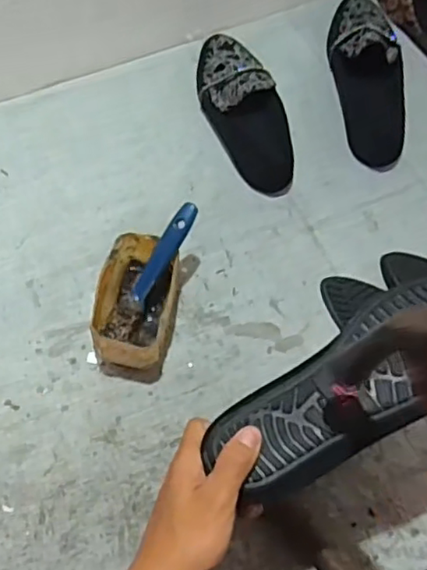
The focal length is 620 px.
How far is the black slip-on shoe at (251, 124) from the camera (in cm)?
75.3
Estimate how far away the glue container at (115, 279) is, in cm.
63.3
